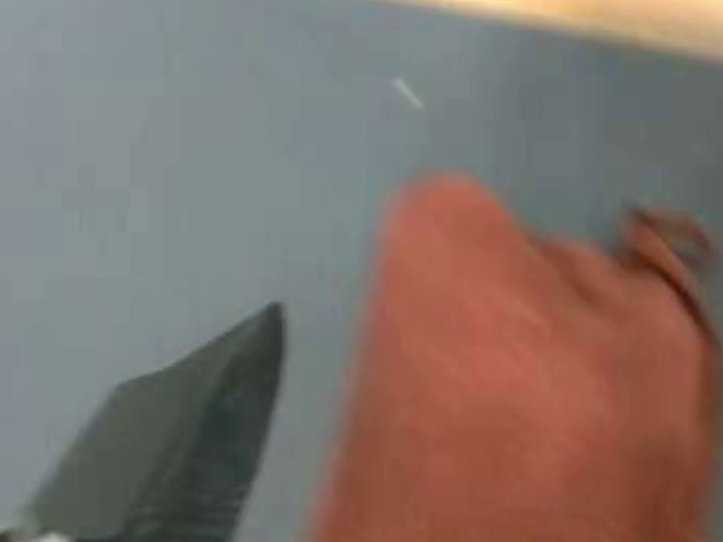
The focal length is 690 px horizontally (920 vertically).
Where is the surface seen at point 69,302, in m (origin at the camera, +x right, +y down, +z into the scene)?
(-0.090, 0.008, 0.233)

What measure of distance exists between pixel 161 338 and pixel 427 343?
0.083 metres

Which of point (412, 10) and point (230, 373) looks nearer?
point (230, 373)

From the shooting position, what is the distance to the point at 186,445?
0.095 meters

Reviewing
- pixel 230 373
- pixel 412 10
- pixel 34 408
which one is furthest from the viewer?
pixel 412 10

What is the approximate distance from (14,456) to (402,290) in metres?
0.111

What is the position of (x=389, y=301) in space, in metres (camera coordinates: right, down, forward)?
(0.010, 0.007, 0.218)

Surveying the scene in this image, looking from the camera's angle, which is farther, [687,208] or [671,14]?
[671,14]

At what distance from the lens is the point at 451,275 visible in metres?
0.216

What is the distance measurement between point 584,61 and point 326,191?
0.158m

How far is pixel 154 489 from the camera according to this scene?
0.087 meters

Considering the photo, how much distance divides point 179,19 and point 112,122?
0.237ft

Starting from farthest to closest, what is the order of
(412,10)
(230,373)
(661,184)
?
(412,10) → (661,184) → (230,373)

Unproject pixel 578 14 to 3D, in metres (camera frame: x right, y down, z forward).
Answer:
(0.123, -0.108, 0.380)

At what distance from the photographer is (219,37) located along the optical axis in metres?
0.343

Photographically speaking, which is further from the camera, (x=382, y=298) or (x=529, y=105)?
(x=529, y=105)

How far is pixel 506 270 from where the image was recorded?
21.5 cm

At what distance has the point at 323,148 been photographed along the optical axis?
0.290 metres

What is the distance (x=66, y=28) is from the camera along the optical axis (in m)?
0.340

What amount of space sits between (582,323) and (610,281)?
0.030 m

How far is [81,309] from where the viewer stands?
0.231 meters

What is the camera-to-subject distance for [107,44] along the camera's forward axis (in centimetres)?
33.5
